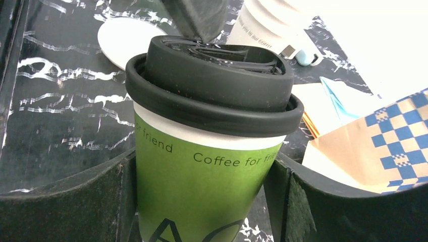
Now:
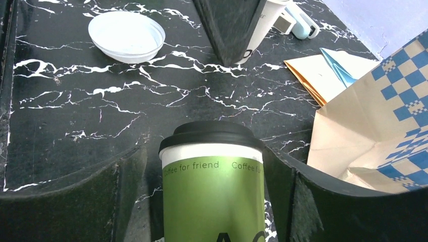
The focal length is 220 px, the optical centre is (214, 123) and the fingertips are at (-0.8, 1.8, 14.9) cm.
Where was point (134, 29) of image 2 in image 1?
[141, 40]
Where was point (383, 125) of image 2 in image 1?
[369, 169]
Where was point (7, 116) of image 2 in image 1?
[5, 114]
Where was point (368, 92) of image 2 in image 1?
[360, 136]
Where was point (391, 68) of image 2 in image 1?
[383, 118]
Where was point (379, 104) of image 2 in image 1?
[368, 149]
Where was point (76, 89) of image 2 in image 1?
[78, 95]
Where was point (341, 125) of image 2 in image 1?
[331, 160]
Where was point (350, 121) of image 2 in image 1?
[339, 159]
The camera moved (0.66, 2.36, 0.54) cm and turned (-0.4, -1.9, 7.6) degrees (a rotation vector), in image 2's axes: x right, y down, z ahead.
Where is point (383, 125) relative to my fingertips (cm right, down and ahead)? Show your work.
Same point in image 1: (369, 169)
Lens distortion: small
Without the rotation = (369, 169) rotated by (0.4, 1.9, -7.6) degrees = (385, 147)
Shift in y = 147 - 125 = 22 px
Pixels from centre = 147 - 123 = 24 px
Depth = (focal length · move down - pixels from centre · move ahead) / shift = (220 · 2.36 - 24 · 0.54) / 22 = (519.2 - 12.96) / 22 = 506.24 / 22 = 23.0 cm
Right of the camera ≈ 17.9 cm
Down from the camera ≈ 0.2 cm
Offset = (right, down, depth) - fingertips = (17.9, 0.2, 23.0) - (-0.8, 1.8, 14.9) = (18.7, -1.6, 8.1) cm
Would closing now pinch that exact spot? no
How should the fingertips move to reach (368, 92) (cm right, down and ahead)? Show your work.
Same point in image 1: (360, 136)
Lens distortion: small
Without the rotation = (360, 136) rotated by (0.4, 1.9, -7.6) degrees = (371, 114)
Shift in y = 114 - 92 = 22 px
Pixels from centre = 114 - 123 = -9 px
Depth = (focal length · move down - pixels from centre · move ahead) / shift = (220 · 2.36 - (-9) · 0.54) / 22 = (519.2 - (-4.86)) / 22 = 524.06 / 22 = 23.8 cm
Right of the camera ≈ 16.9 cm
Down from the camera ≈ -3.4 cm
Offset = (right, down, depth) - fingertips = (16.9, -3.4, 23.8) - (-0.8, 1.8, 14.9) = (17.7, -5.2, 8.9) cm
Would closing now pinch that exact spot? no
